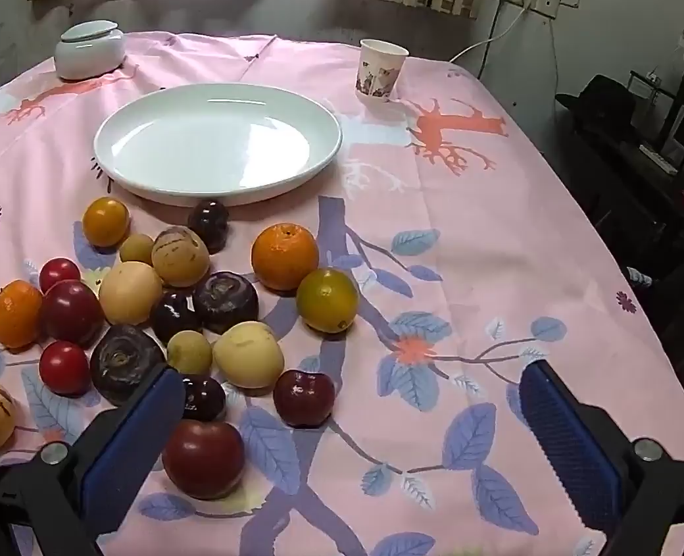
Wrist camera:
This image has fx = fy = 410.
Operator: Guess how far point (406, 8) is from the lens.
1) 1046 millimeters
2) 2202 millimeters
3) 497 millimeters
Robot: 1
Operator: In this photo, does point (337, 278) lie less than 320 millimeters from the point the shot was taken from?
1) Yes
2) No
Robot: 1
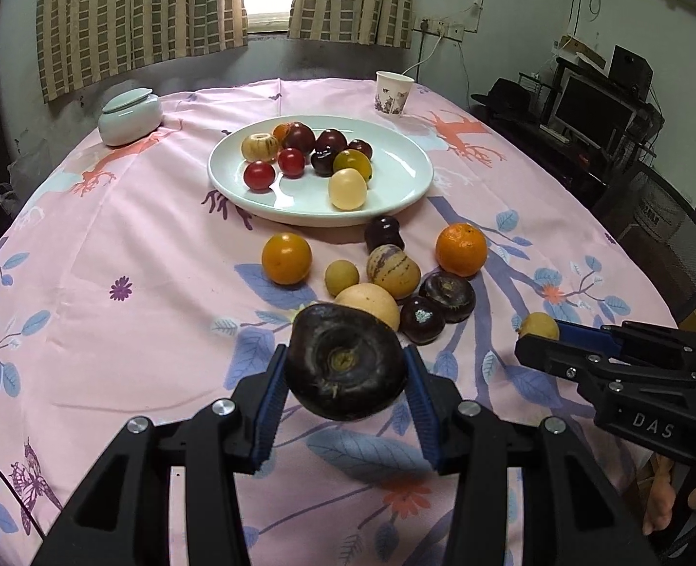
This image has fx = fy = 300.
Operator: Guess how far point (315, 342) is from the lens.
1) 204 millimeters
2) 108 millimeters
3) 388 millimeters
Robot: 2
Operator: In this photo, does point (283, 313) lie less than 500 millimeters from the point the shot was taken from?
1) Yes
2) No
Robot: 1
